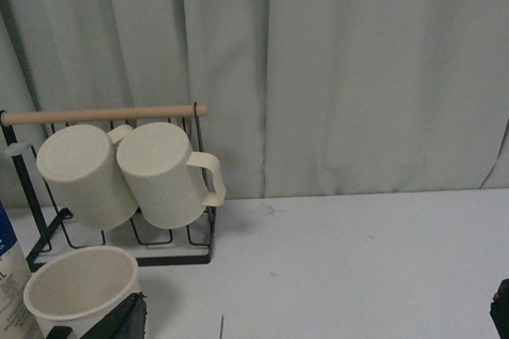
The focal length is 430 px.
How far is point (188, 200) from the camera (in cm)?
45.9
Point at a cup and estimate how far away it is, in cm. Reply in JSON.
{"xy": [158, 163], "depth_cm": 41.7}
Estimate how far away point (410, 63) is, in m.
0.514
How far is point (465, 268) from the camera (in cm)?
49.5
